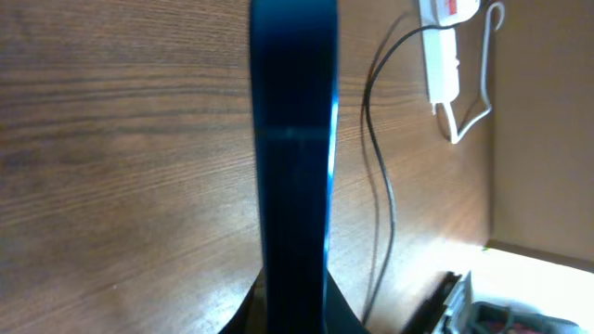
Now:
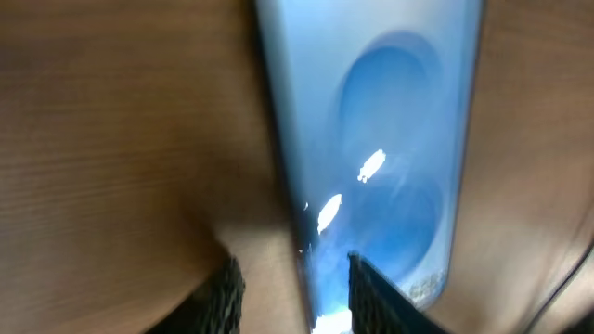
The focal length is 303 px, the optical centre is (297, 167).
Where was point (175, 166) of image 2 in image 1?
out of view
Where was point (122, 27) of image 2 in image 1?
out of view
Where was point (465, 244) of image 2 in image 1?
hidden
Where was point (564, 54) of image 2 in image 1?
hidden
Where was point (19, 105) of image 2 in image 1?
out of view
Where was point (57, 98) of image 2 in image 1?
out of view
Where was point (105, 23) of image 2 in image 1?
out of view
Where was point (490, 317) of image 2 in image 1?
hidden
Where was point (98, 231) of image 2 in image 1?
out of view
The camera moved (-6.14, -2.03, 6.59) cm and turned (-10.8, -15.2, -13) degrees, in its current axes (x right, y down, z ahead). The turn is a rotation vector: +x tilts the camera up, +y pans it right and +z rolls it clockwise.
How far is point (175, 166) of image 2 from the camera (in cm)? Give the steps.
Same point in image 1: out of view, so can't triangulate
Estimated depth ≈ 8.1 cm
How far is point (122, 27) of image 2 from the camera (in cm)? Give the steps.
Same point in image 1: out of view, so can't triangulate
Estimated depth ≈ 6.6 cm
